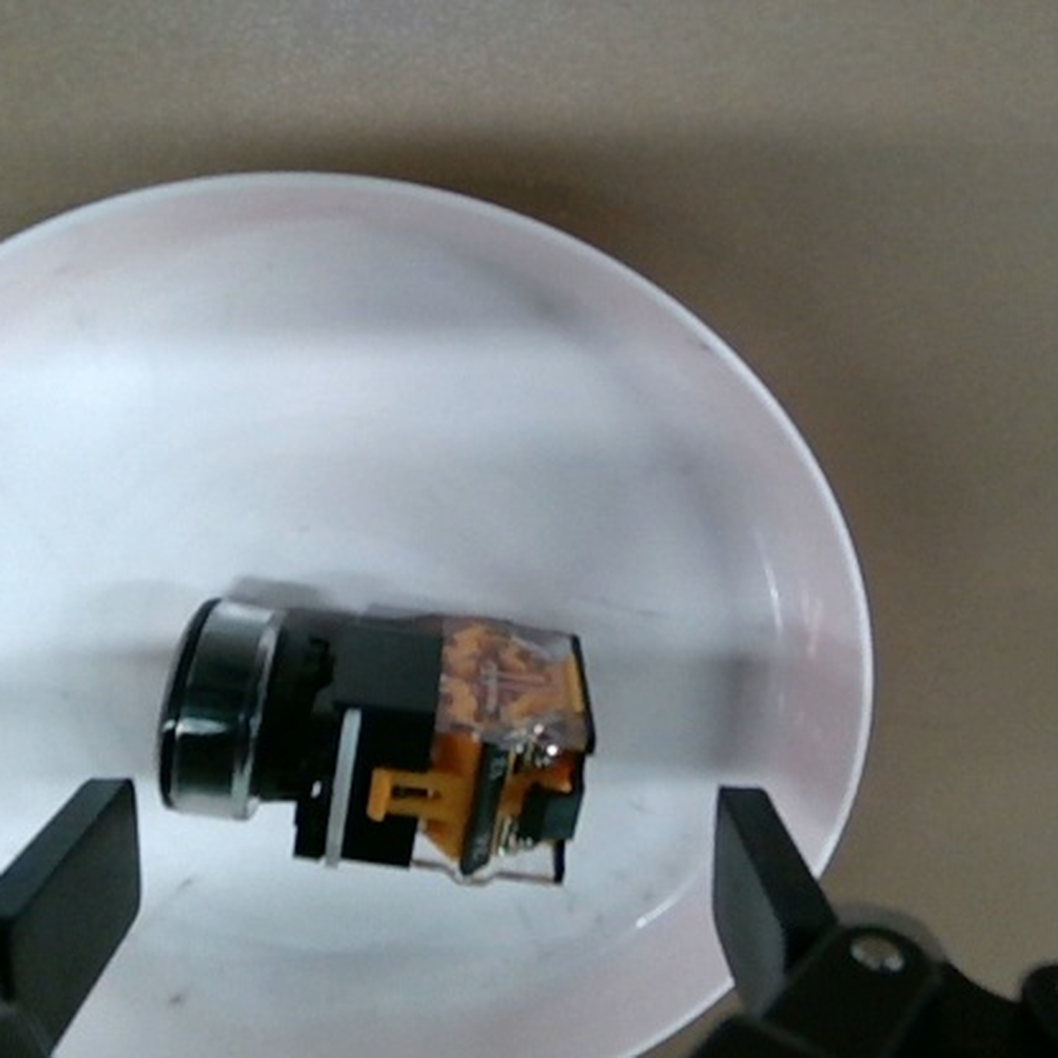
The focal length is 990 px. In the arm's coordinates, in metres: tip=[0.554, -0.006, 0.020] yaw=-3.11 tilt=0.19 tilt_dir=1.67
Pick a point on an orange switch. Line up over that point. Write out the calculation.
Orange switch: pixel (380, 746)
Going straight down, the gripper lands at: (434, 809)
Error right in the image ≈ -0.007 m
Error up in the image ≈ 0.019 m
Image right, in the arm's axes = (cos(yaw), sin(yaw)) = (cos(-3.11), sin(-3.11)) = (-1.000, -0.032)
Image up, in the arm's axes = (-sin(yaw), cos(yaw)) = (0.032, -1.000)
Move = error right * image right + error up * image up = -0.007 * (-1.000, -0.032) + 0.019 * (0.032, -1.000) = (0.008, -0.019) m
Target = tip + move = (0.554, -0.006) + (0.008, -0.019) = (0.562, -0.025) m
Distance to move = sqrt(0.008^2 + (-0.019)^2) = 0.021 m
Lined up before the move (within 0.02 m)? 0.021 >= 0.02, so no
